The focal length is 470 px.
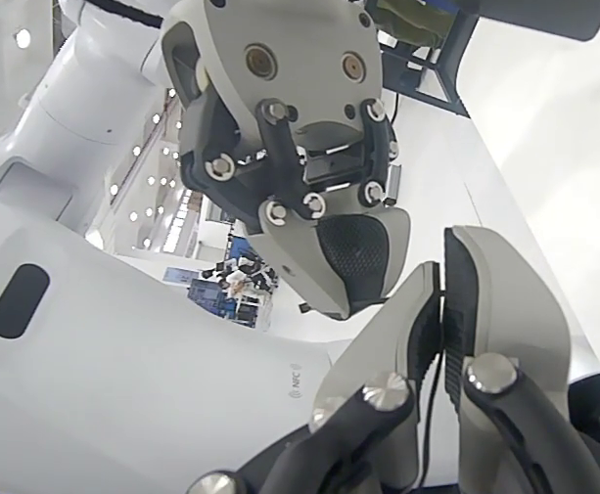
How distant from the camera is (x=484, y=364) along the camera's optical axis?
79 millimetres

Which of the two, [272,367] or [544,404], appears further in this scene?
[272,367]

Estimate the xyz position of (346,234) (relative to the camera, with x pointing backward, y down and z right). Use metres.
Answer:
(-0.182, -0.006, 0.020)

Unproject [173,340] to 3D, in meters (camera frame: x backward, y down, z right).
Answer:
(-0.444, 0.081, -0.106)

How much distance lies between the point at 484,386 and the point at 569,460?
0.019m

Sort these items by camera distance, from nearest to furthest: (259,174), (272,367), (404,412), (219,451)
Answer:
(404,412) → (259,174) → (219,451) → (272,367)

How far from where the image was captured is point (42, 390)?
0.366 metres

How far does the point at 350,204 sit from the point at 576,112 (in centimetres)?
31.6

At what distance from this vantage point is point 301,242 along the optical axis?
17.5 centimetres

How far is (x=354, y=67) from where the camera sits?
0.182 meters

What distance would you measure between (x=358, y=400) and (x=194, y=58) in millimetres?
138

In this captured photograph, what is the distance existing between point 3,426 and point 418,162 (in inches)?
101.18

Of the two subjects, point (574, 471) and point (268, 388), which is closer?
point (574, 471)

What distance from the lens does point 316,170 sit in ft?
0.592

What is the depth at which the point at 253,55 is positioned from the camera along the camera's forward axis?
0.165 meters

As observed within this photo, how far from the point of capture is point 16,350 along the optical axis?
1.209 ft

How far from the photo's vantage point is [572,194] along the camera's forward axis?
1.173 feet
